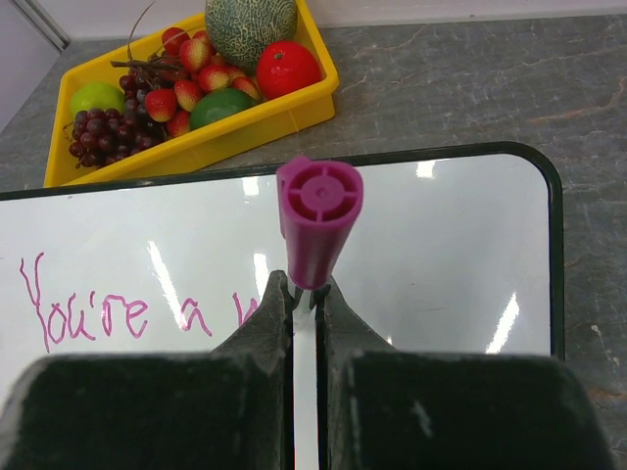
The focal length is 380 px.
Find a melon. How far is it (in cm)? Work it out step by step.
Pixel: (242, 26)
Opposite edges: (210, 37), (292, 37)
Size in pixels = 292 − 210 = 82 px
True size ≈ 10.4 cm
Distance = focal length × true size / size in pixels = 380 × 10.4 / 82 = 48.2 cm
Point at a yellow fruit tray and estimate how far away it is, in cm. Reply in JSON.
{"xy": [272, 119], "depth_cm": 44.0}
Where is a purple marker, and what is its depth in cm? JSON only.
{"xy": [320, 193], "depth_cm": 6.0}
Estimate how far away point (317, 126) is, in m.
0.472
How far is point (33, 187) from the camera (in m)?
0.566
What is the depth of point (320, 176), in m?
0.060
